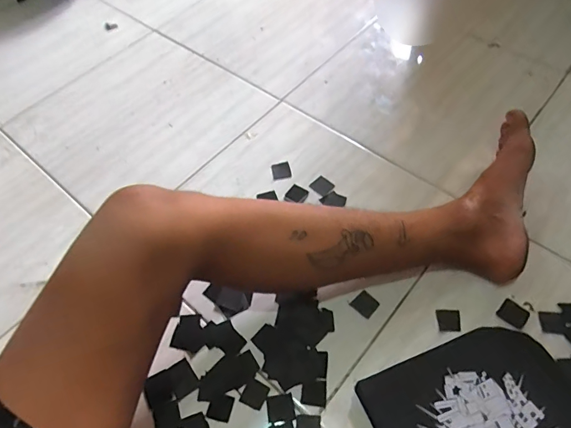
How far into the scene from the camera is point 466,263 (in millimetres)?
566

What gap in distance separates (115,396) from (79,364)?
5.1 centimetres

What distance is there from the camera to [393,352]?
522mm

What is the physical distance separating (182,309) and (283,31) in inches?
26.93

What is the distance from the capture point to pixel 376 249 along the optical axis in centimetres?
51.6

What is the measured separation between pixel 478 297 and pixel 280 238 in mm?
297

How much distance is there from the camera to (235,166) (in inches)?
28.10

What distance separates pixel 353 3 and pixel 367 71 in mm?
300

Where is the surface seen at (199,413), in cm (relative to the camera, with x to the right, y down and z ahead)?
(-10.8, 25.0, 49.6)

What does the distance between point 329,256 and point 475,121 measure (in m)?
0.45

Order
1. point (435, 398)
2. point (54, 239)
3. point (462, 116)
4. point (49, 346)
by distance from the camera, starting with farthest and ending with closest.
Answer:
point (462, 116)
point (54, 239)
point (435, 398)
point (49, 346)

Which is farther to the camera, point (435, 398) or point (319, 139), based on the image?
point (319, 139)

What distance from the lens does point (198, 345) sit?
542mm

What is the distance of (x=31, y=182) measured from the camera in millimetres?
710

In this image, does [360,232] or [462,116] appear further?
[462,116]

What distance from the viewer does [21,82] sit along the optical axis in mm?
872

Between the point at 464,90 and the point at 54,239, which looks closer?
the point at 54,239

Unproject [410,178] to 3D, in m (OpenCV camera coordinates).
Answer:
(0.215, -0.061, 0.682)

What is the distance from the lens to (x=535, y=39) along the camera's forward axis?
867mm

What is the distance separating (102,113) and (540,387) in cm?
85.2

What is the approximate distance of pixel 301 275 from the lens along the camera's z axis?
0.49 m

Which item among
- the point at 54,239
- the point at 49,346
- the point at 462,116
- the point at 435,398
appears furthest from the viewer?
the point at 462,116

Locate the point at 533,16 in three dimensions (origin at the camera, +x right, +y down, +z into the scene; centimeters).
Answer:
(57.4, -45.7, 91.9)
